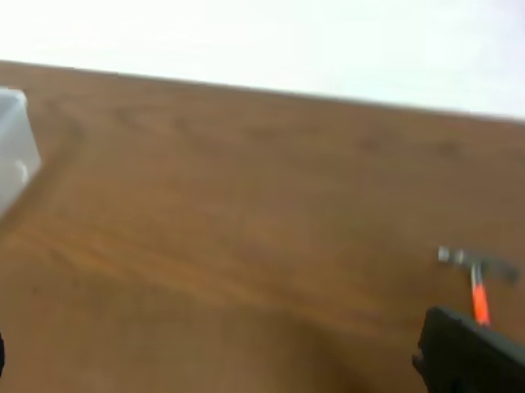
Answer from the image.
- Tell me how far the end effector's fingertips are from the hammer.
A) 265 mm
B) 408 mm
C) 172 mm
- B
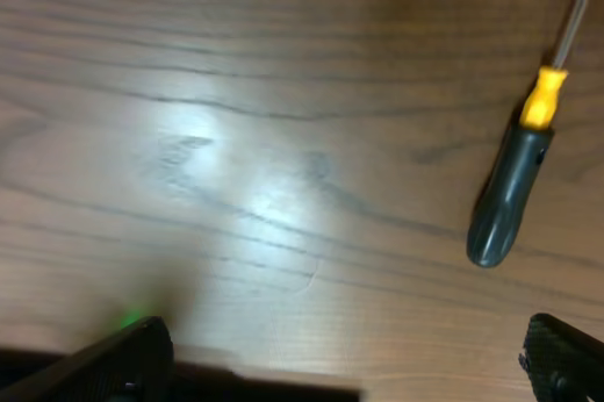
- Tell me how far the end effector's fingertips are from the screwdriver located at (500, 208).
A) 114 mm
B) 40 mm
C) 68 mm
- A
